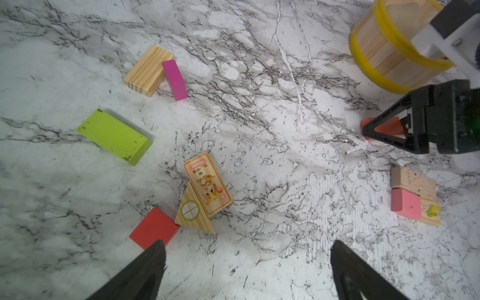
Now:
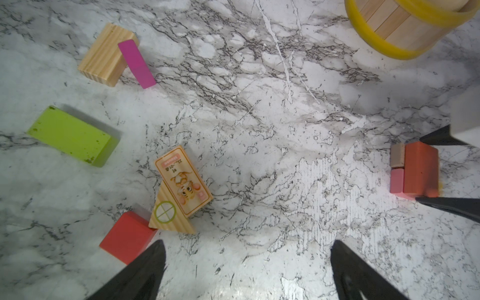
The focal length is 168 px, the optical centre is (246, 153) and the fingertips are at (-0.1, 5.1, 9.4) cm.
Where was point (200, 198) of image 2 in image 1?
[222, 200]
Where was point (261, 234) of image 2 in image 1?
[274, 240]
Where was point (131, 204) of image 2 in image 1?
[157, 201]
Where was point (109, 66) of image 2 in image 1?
[151, 79]
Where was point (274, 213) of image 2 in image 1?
[285, 221]
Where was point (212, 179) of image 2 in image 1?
[231, 185]
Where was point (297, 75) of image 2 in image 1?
[308, 100]
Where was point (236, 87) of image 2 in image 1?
[255, 106]
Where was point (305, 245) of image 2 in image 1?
[313, 254]
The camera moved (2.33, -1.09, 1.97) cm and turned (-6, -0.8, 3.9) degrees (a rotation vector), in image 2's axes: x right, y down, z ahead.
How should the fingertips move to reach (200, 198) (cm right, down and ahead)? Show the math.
In image 1: (222, 200)
Lens distortion: small
Without the rotation = (222, 200) rotated by (6, 0.8, -3.9) degrees = (228, 183)
Shift in x = 228 - 200 = 28 px
Pixels from centre = 228 - 246 = -18 px
Depth = (focal length * move right - pixels from centre * move ahead) / shift = (168 * 2.33 - (-18) * 1.97) / 28 = (391.44 - (-35.46)) / 28 = 426.9 / 28 = 15.2 cm
Right of the camera: about -4.2 cm
Down from the camera: about 3.8 cm
Offset = (right, down, depth) - fingertips = (-4.2, 3.8, 15.2) - (-0.1, 5.1, 9.4) = (-4.1, -1.3, 5.8) cm
Is that point where the fingertips would close? no
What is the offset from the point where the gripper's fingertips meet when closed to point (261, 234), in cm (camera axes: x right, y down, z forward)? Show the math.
In image 1: (274, 240)
Lens distortion: small
Without the rotation = (274, 240) rotated by (6, 0.8, -3.9) degrees = (280, 217)
Shift in x = 280 - 261 = 19 px
Pixels from centre = 280 - 246 = 34 px
Depth = (focal length * move right - pixels from centre * move ahead) / shift = (168 * 2.33 - 34 * 1.97) / 19 = (391.44 - 66.98) / 19 = 324.46 / 19 = 17.1 cm
Right of the camera: about 1.5 cm
Down from the camera: about 7.7 cm
Offset = (right, down, depth) - fingertips = (1.5, 7.7, 17.1) - (-0.1, 5.1, 9.4) = (1.6, 2.6, 7.7) cm
Is that point where the fingertips would close? no
